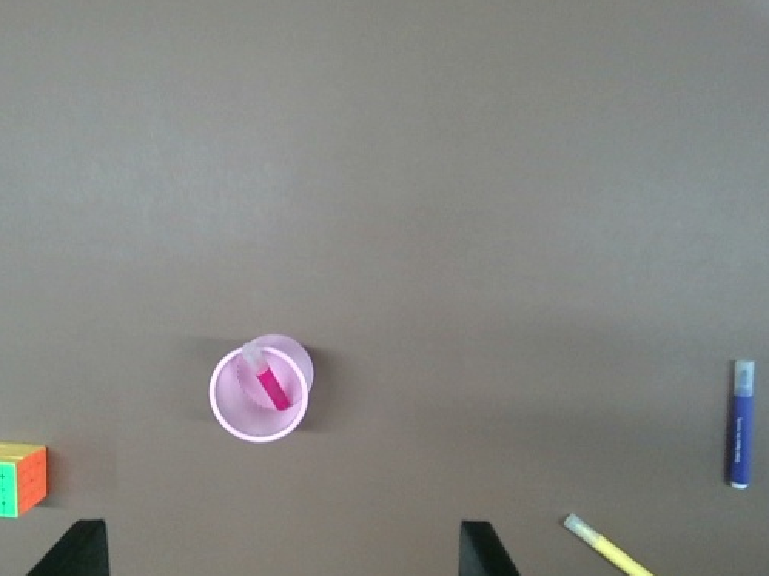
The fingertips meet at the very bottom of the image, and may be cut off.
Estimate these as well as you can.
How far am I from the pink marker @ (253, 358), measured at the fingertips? 14.4 inches.
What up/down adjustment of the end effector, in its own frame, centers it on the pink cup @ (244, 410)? 2.1 inches down.
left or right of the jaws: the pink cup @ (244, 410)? Left.
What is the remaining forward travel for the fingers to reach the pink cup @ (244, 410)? 16.9 inches.
